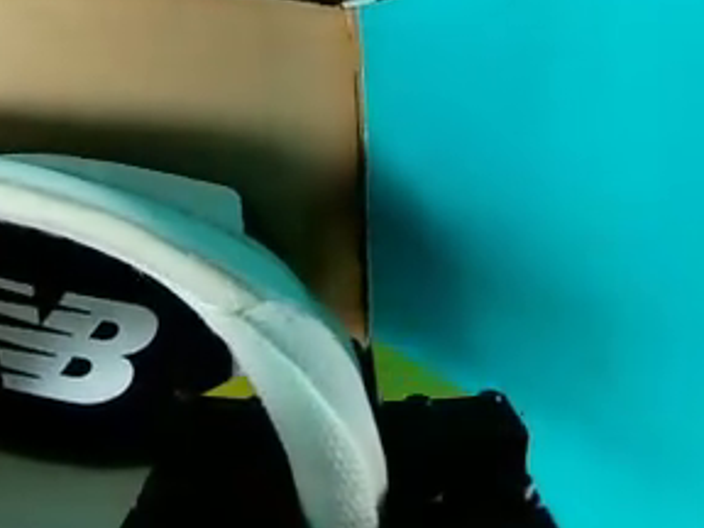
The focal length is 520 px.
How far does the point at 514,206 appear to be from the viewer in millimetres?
131

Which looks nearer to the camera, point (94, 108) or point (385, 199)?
point (94, 108)

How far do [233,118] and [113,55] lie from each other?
0.046 meters

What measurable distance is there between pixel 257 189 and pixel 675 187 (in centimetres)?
13.1

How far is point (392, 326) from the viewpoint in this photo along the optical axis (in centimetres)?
19.0

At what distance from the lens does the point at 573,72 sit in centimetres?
10.6

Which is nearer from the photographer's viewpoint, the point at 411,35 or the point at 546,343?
the point at 546,343

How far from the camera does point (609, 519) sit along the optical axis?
11.4 centimetres

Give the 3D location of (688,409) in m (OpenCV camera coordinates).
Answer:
(0.073, 0.036, 0.094)

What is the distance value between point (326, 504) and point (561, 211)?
8.6 centimetres

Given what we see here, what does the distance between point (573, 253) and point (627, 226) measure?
0.056 ft

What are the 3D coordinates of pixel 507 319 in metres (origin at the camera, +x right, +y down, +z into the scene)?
(0.043, 0.017, 0.140)

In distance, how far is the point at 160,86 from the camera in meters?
0.151

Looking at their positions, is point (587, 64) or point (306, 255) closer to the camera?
point (587, 64)

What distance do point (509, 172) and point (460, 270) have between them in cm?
3.6

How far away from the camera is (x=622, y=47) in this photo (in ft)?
0.305

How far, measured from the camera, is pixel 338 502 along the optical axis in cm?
7.2

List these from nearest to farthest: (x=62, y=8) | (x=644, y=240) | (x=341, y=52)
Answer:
(x=644, y=240) < (x=62, y=8) < (x=341, y=52)

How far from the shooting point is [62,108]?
0.136 metres

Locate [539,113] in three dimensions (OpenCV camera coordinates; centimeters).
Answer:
(4.7, -3.6, 11.8)

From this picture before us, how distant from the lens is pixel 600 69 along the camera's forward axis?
3.92 inches

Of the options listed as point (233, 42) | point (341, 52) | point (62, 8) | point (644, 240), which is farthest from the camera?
point (341, 52)
